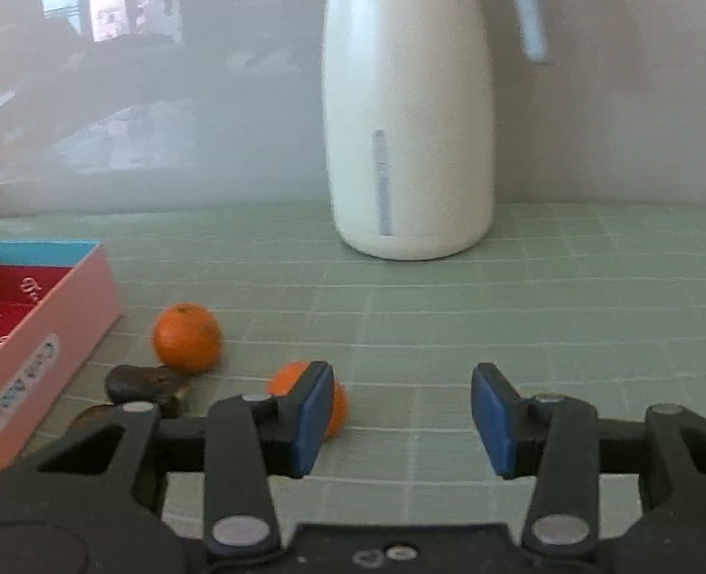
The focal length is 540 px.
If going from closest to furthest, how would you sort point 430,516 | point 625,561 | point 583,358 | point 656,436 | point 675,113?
point 625,561, point 656,436, point 430,516, point 583,358, point 675,113

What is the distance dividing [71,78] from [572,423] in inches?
24.15

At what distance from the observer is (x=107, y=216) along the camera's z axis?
0.555m

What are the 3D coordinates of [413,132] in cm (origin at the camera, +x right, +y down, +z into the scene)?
(4.0, -10.3, 35.3)

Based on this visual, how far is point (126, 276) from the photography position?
1.404 ft

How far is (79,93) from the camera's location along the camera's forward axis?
52.5 centimetres

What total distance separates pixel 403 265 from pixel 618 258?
16.4 centimetres

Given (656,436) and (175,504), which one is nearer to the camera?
(656,436)

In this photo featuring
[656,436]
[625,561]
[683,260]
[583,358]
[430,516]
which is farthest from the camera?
[683,260]

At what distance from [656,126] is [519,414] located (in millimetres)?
445

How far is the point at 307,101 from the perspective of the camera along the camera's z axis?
0.486m

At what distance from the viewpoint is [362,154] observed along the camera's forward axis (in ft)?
1.217

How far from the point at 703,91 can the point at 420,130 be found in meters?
0.287

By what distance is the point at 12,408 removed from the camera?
0.834 feet

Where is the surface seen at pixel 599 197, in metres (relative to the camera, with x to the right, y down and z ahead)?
(0.233, -0.083, 0.475)

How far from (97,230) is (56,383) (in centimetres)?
26.9

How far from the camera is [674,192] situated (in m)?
0.453

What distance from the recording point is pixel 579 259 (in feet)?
1.246

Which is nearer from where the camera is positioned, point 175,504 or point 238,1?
point 175,504

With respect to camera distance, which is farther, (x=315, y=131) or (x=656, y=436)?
(x=315, y=131)

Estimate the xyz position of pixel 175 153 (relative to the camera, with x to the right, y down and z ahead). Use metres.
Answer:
(-0.188, -0.136, 0.539)

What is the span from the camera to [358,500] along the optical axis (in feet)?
0.751
